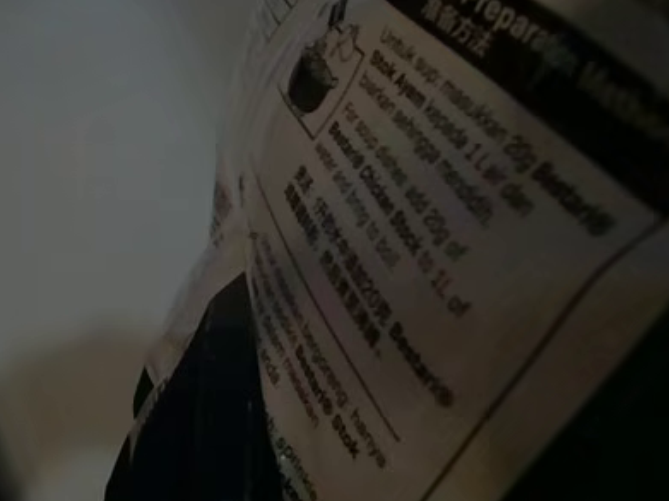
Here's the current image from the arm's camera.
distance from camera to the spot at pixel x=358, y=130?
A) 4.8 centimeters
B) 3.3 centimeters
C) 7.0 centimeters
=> C)
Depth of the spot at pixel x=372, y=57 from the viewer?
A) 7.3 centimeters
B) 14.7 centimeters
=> A)
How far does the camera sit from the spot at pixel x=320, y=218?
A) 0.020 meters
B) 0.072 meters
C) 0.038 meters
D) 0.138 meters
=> B)
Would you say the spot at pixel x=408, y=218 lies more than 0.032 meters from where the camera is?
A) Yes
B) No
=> A)
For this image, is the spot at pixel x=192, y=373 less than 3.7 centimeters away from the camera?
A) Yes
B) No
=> B)
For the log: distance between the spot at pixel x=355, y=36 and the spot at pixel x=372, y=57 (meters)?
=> 0.006 meters
